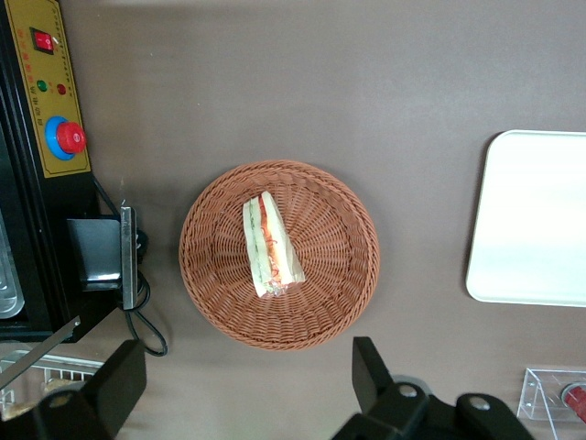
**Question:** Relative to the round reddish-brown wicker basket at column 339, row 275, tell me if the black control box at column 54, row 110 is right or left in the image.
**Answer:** left

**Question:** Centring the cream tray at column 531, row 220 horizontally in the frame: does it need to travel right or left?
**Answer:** left

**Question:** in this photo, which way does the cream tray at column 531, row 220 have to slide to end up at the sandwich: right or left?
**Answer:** left

